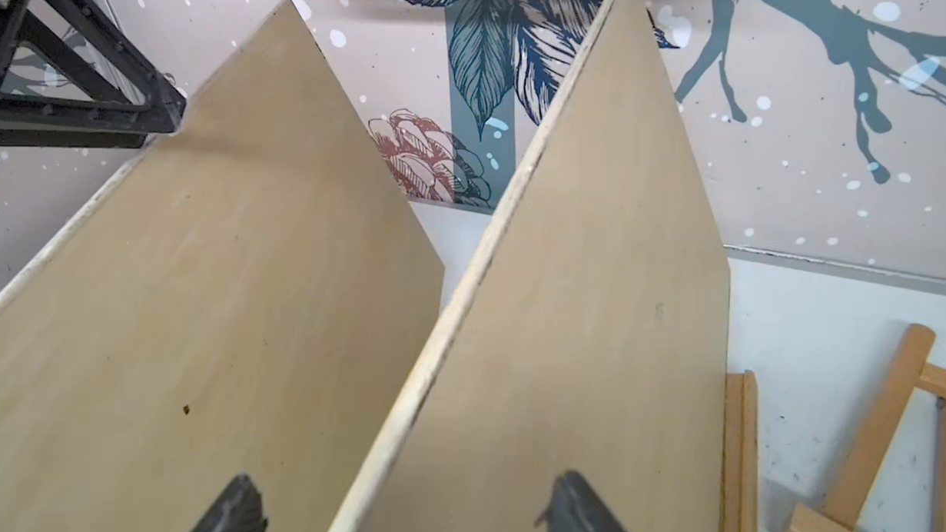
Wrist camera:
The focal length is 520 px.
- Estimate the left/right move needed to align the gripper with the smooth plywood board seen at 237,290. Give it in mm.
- 91 millimetres to the left
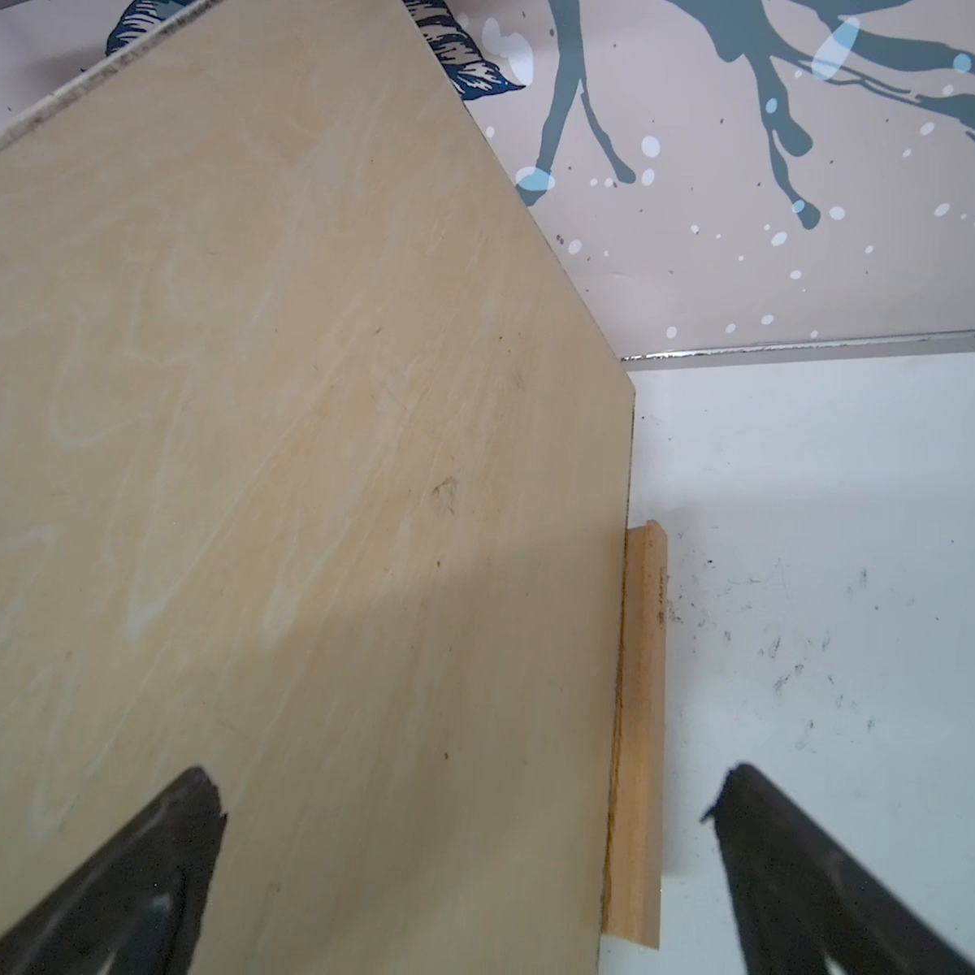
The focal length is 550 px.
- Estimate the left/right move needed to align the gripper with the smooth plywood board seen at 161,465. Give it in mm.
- 73 millimetres to the left
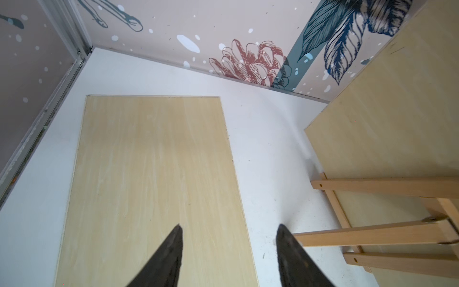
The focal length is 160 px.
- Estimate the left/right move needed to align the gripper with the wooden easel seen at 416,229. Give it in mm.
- 213 millimetres to the right
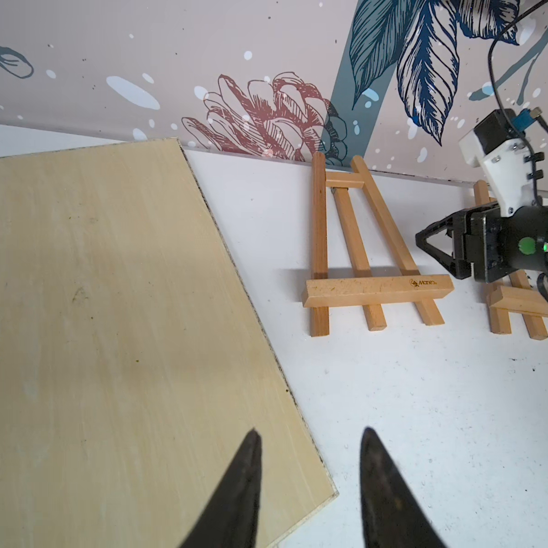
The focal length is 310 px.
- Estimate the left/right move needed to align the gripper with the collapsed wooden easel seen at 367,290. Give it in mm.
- 67 millimetres to the right
